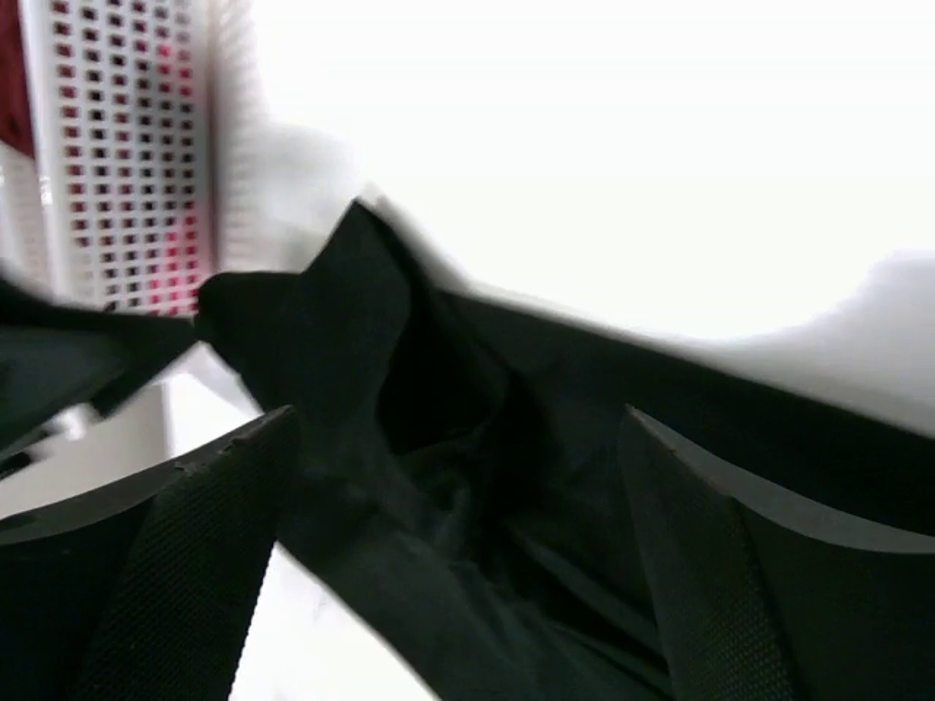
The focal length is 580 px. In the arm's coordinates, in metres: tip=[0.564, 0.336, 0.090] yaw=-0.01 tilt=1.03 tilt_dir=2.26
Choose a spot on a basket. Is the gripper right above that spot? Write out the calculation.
Basket: pixel (132, 146)
Spot straight below the gripper: (593, 386)
Offset right in the image: about -0.306 m
Offset up in the image: about 0.110 m
Image right, in the arm's axes = (cos(yaw), sin(yaw)) = (cos(-0.01), sin(-0.01)) = (1.000, -0.010)
Image up, in the arm's axes = (-sin(yaw), cos(yaw)) = (0.010, 1.000)
Move = offset right * image right + offset up * image up = -0.306 * (1.000, -0.010) + 0.110 * (0.010, 1.000) = (-0.305, 0.113) m
Target = tip + move = (0.564, 0.336) + (-0.305, 0.113) = (0.259, 0.449) m
Distance to move = sqrt((-0.305)^2 + 0.113^2) = 0.325 m
Lined up (within 0.02 m)? 0.325 >= 0.02, so no
